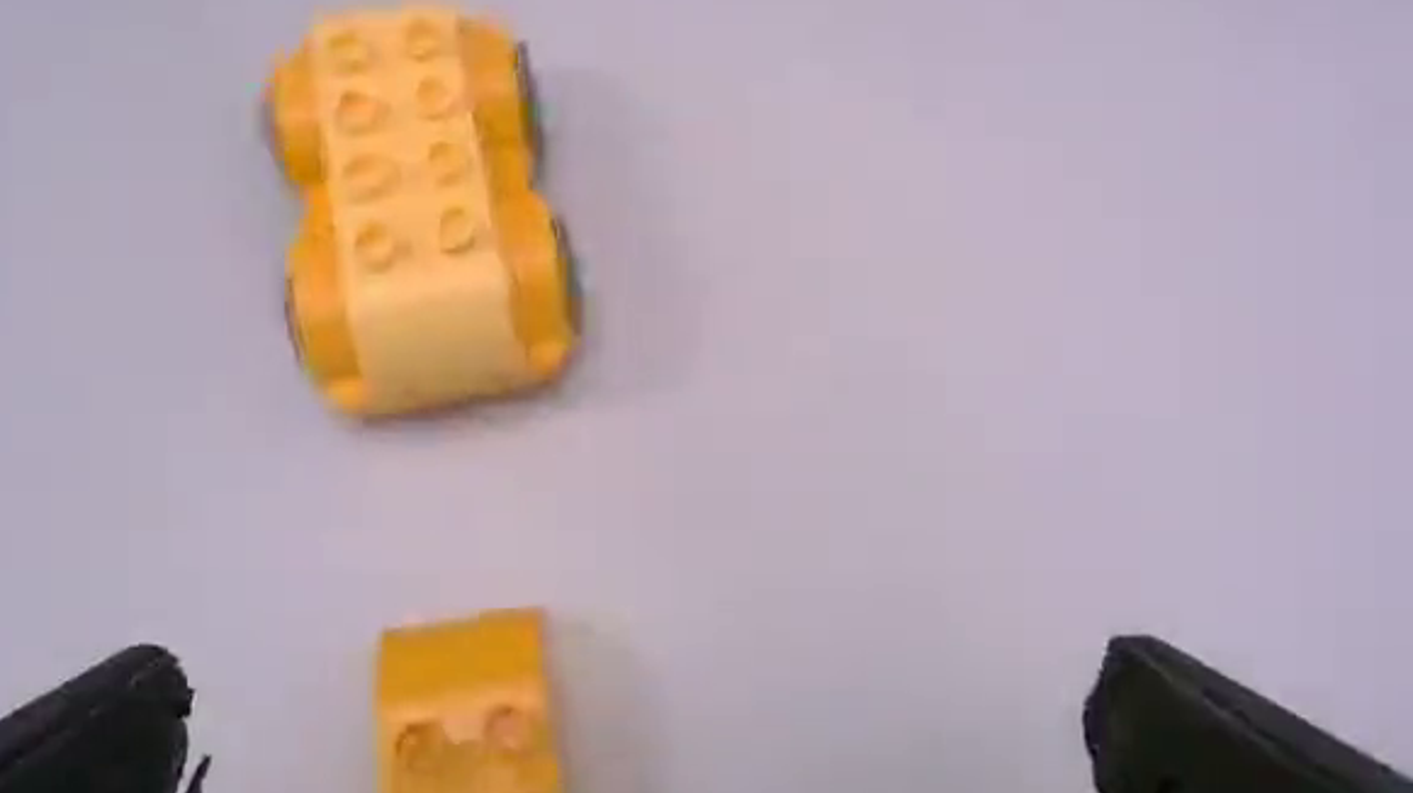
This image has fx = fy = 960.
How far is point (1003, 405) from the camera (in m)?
0.23
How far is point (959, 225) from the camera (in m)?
0.25
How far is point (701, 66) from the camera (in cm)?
26.4
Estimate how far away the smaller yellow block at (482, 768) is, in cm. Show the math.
True span ~ 3.1 cm
Endpoints: (377, 777), (561, 762)
Span in pixels = sqrt((561 - 377)**2 + (777 - 762)**2) = 185 px
Depth = focal length * true span / span in pixels = 960 * 3.1 / 185 = 16.1 cm
